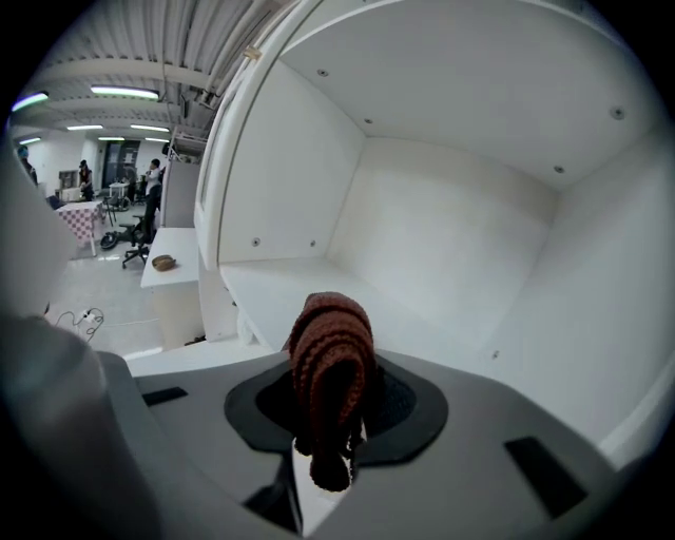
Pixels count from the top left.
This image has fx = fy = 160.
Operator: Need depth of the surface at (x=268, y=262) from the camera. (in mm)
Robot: Depth: 262 mm.
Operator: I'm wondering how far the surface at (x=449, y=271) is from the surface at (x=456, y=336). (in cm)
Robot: 11.8 cm or so.
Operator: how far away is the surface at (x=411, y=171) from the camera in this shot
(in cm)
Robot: 25.4 cm or so.
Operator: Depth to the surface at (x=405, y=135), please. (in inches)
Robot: It's about 9.4 in away.
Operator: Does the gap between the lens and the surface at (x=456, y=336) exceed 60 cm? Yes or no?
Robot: No
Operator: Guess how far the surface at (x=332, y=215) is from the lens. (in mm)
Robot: Estimated at 336 mm.
